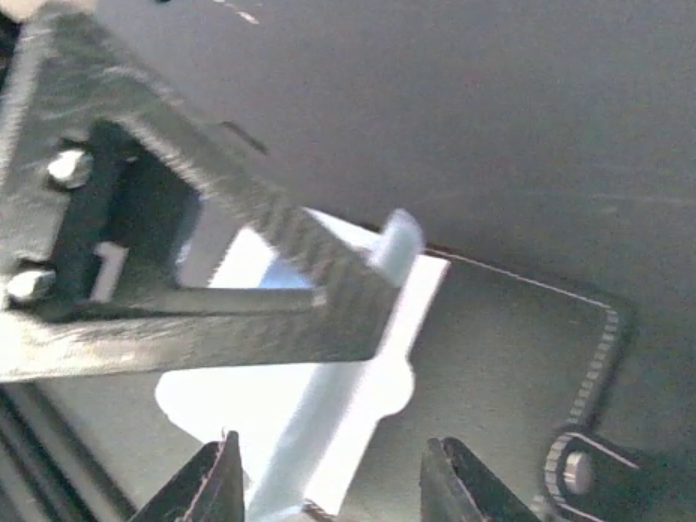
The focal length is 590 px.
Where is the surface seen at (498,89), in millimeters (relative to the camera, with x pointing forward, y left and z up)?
(229, -58, 66)

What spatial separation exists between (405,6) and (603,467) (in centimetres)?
20.3

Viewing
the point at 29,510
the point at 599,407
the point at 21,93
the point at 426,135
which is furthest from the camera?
the point at 29,510

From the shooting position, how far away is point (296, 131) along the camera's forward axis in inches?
10.58

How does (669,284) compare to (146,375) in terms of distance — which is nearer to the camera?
(669,284)

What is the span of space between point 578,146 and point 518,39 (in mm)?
55

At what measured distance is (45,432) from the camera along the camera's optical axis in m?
0.278

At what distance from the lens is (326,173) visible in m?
0.253

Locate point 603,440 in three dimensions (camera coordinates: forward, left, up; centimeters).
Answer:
(17.3, -7.4, -5.2)

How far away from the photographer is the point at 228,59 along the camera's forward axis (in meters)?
0.309

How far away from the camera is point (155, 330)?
0.103 m

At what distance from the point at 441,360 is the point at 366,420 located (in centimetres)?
3.3

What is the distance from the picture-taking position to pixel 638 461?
16.7 centimetres

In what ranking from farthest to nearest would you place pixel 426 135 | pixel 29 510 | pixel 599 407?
pixel 29 510 → pixel 426 135 → pixel 599 407

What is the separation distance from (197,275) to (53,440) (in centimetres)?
10.9

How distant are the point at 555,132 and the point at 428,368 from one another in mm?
95

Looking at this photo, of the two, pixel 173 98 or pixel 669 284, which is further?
pixel 669 284

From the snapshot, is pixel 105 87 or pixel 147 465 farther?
pixel 147 465

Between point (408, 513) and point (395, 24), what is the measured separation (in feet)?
0.661

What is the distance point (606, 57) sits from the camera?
0.700 feet

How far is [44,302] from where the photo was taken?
0.101 m

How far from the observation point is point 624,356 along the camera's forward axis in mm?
178

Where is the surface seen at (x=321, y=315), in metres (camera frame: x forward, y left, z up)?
(0.110, 0.005, -0.010)
